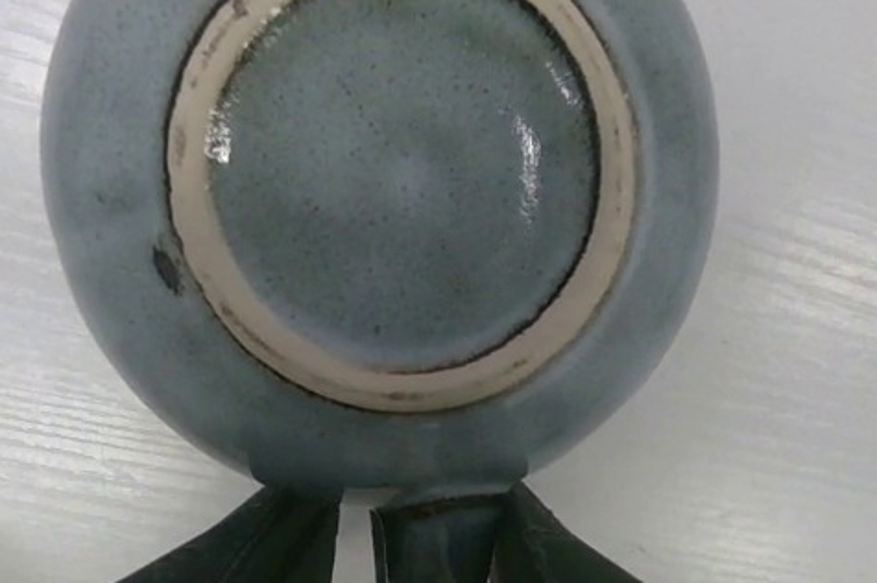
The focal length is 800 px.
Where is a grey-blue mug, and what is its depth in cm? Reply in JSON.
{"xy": [379, 146], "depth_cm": 10.2}
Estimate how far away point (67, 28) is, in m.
0.104
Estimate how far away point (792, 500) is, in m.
0.202
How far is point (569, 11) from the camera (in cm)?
10.1
